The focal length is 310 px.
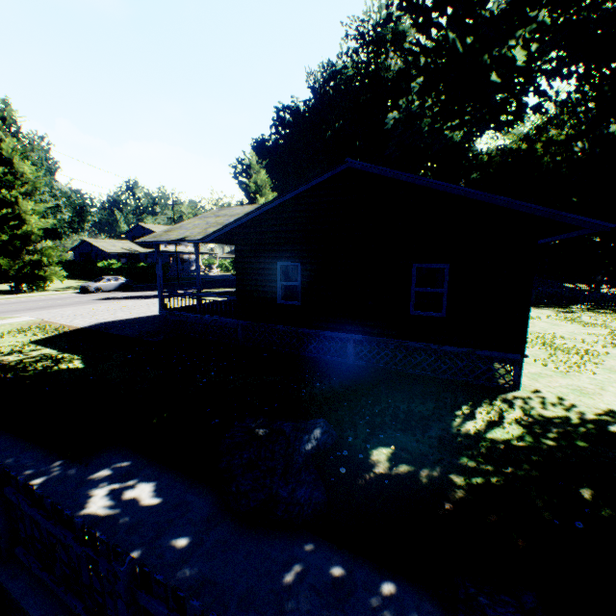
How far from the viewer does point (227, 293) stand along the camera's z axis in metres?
32.3

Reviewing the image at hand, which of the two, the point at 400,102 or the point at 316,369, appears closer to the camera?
the point at 316,369

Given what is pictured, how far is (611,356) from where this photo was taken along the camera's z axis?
11883mm

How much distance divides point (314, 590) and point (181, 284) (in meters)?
42.0

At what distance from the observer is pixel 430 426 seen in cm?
693

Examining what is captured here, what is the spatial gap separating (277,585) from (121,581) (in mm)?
2967

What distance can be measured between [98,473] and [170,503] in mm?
2162

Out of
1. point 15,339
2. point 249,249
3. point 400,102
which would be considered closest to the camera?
point 249,249

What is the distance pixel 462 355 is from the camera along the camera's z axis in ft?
30.7

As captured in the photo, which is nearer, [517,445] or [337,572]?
[337,572]

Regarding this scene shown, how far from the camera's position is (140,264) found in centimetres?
4562

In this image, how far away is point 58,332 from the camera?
50.1 feet

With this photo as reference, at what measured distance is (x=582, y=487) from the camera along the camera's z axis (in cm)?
511

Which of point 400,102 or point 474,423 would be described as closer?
point 474,423

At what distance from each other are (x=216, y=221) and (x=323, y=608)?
14844 millimetres

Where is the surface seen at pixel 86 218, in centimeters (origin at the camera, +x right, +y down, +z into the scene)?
(-3604, -1446, 5003)

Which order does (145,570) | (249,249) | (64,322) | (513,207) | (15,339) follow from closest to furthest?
(145,570) → (513,207) → (249,249) → (15,339) → (64,322)

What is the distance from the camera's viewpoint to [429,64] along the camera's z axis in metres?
10.8

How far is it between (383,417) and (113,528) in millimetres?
5713

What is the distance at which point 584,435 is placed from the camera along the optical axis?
661 centimetres

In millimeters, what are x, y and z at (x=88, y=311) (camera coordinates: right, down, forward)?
(-15129, 232, 21188)

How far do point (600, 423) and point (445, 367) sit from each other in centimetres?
362

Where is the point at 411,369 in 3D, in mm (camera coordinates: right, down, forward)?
(3412, 2015, 10156)
